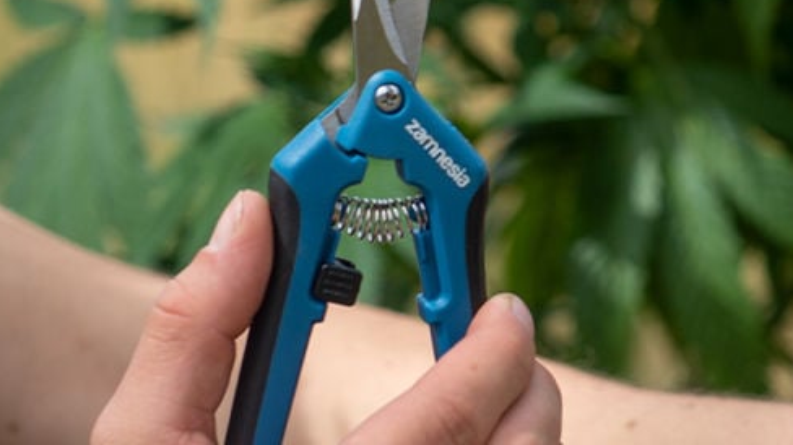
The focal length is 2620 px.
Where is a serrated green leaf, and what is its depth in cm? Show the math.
Pixel: (707, 281)
Edge pixels: (678, 145), (733, 388)
Apparent size = √((733 - 678)² + (388 - 145)²) = 249 px
Real size ≈ 8.5 cm
Depth = focal length · real size / apparent size = 2620 · 8.5 / 249 = 89.4 cm
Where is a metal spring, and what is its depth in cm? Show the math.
Pixel: (379, 216)
Edge pixels: (332, 220), (426, 216)
Apparent size = √((426 - 332)² + (220 - 216)²) = 94 px
Real size ≈ 2.0 cm
Depth = focal length · real size / apparent size = 2620 · 2.0 / 94 = 55.7 cm
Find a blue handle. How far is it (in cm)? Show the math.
Pixel: (444, 200)
Edge pixels: (389, 70), (467, 330)
Apparent size = √((467 - 389)² + (330 - 70)²) = 271 px
Real size ≈ 5.8 cm
Depth = focal length · real size / apparent size = 2620 · 5.8 / 271 = 56.1 cm
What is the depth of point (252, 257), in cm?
55.0
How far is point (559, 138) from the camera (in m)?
0.940
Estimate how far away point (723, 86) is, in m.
0.910
